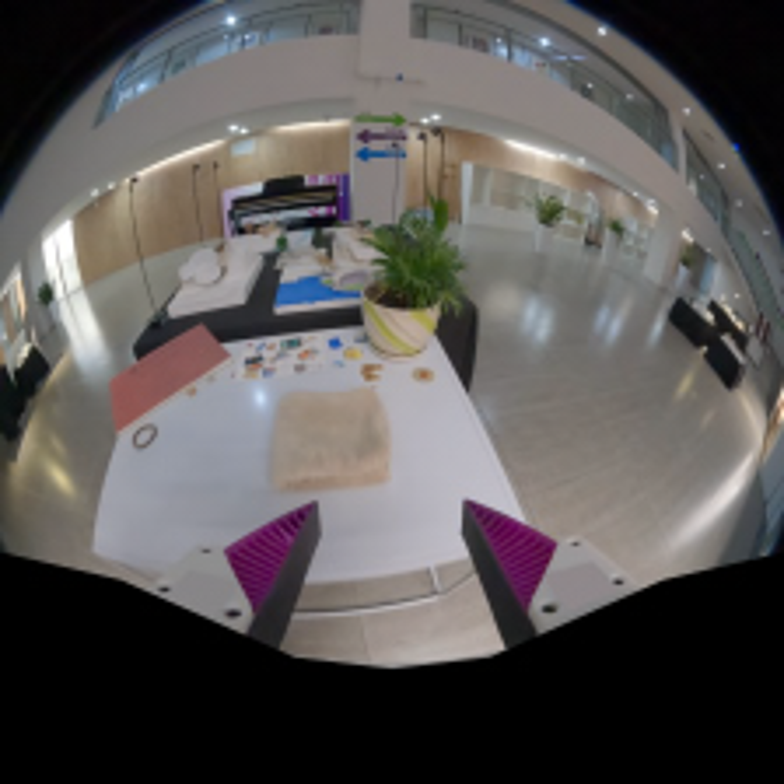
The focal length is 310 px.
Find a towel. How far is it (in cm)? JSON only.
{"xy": [320, 439], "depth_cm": 51.4}
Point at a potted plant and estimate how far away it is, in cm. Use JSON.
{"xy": [418, 281], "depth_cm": 53.4}
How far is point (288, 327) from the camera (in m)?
0.893
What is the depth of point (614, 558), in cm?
102.7
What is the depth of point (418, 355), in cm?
73.7
